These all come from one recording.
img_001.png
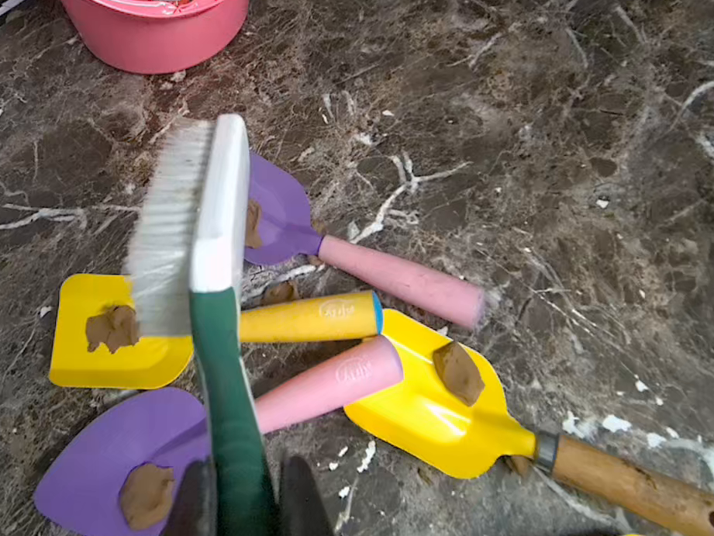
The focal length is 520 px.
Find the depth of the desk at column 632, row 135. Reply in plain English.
0.438 m.
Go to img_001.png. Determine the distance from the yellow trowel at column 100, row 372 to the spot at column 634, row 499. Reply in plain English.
My estimate is 0.288 m.
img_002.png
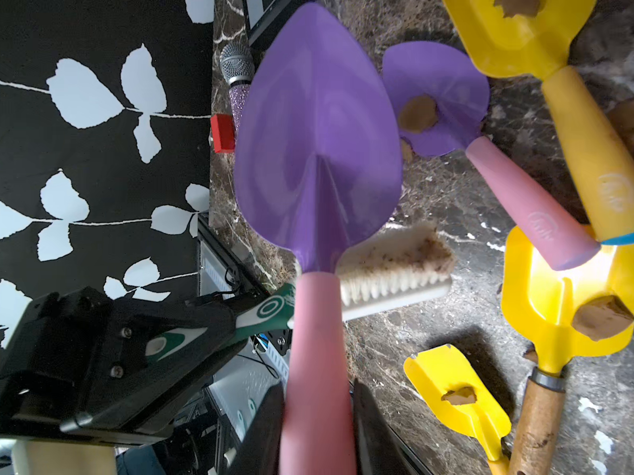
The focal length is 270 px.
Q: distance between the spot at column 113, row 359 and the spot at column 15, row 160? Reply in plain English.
Estimated: 0.518 m.
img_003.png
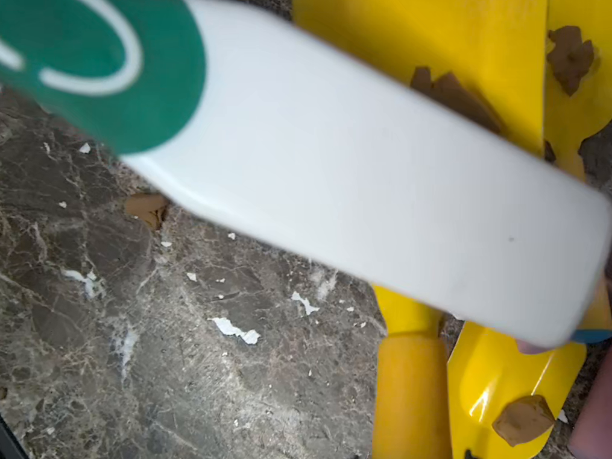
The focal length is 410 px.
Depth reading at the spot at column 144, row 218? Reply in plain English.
It's roughly 0.286 m from the lens.
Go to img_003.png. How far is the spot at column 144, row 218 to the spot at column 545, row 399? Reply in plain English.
Straight line: 0.263 m.
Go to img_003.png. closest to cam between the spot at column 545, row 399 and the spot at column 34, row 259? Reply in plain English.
The spot at column 545, row 399.
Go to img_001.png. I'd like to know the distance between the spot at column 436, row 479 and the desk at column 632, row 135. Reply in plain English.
Best guess: 0.281 m.
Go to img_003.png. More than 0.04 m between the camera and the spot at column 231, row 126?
yep
